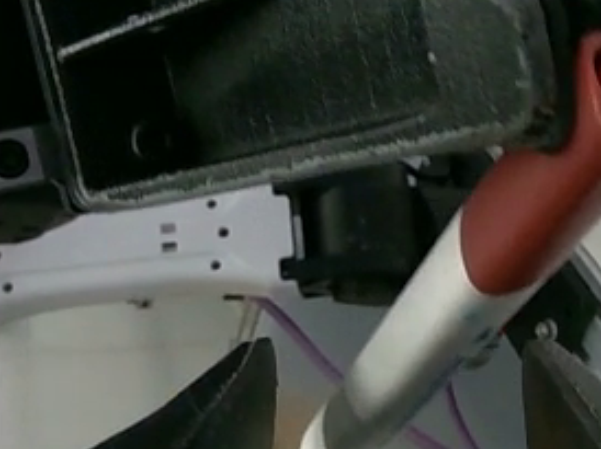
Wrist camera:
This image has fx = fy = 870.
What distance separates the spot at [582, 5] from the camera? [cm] roughly 8 cm
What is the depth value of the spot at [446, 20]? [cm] roughly 8 cm
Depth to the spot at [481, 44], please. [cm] roughly 8 cm
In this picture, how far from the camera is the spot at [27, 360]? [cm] roughly 278 cm
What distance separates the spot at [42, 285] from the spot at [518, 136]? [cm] roughly 42 cm
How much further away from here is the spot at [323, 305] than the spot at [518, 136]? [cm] roughly 74 cm
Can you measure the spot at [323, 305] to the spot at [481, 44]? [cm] roughly 75 cm
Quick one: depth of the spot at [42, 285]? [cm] roughly 47 cm
